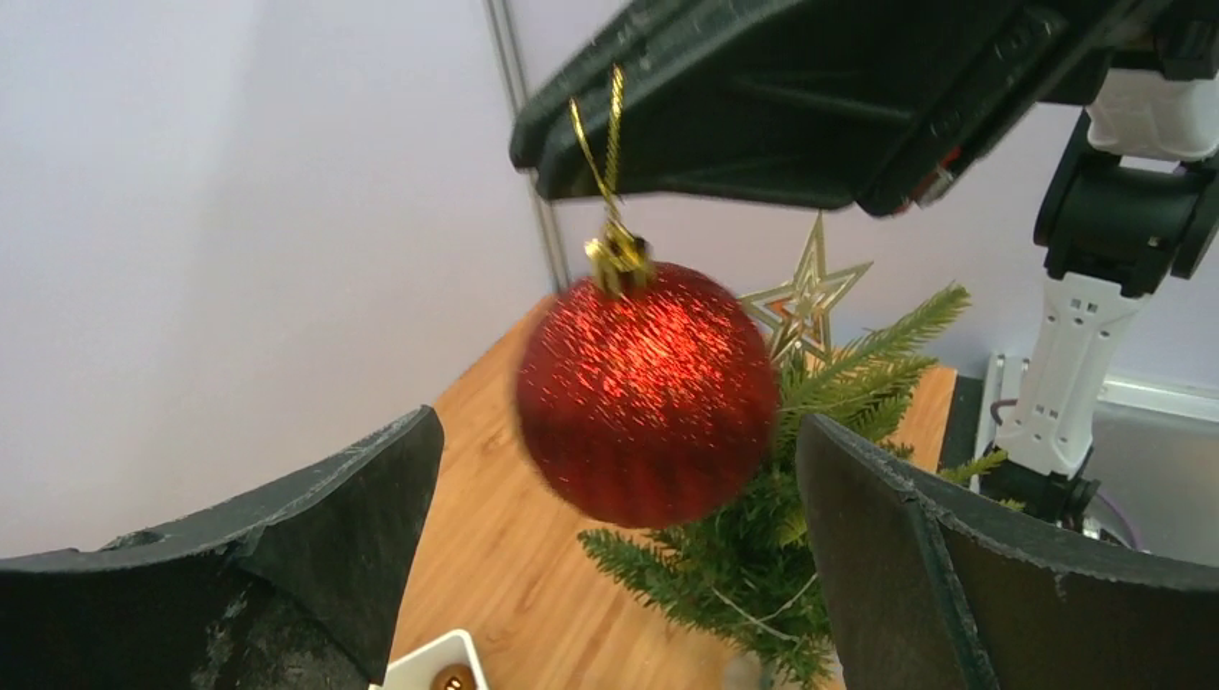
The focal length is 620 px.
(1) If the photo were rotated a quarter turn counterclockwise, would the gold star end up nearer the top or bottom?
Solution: top
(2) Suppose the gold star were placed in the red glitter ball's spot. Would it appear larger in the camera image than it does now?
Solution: yes
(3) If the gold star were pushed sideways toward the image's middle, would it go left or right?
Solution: left
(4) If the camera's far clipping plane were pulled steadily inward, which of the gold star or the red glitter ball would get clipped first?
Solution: the gold star
